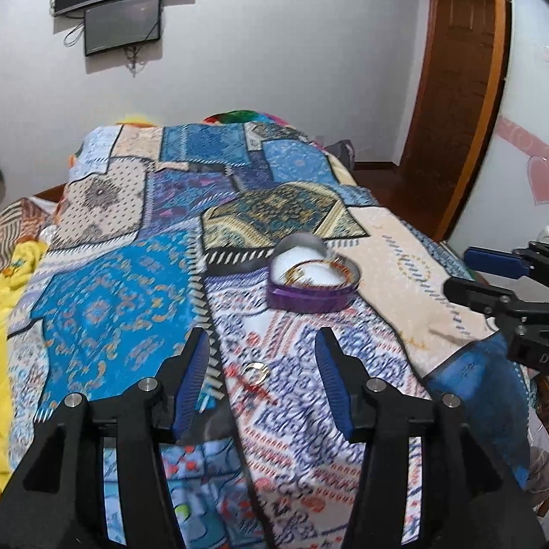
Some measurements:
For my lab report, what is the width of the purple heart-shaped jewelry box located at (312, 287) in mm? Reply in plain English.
The breadth of the purple heart-shaped jewelry box located at (312, 287) is about 94 millimetres.
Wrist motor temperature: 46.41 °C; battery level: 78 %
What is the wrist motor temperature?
46.41 °C
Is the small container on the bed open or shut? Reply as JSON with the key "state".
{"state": "open"}
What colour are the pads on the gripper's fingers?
Dark blue
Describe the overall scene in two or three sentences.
A bed with a patterned patchwork cover fills most of the view, with a small container holding a bangle and some small jewelry lying on it. Black gripper parts with blue pads are visible along the bottom and right side. Behind the bed are a pale wall and a doorway.
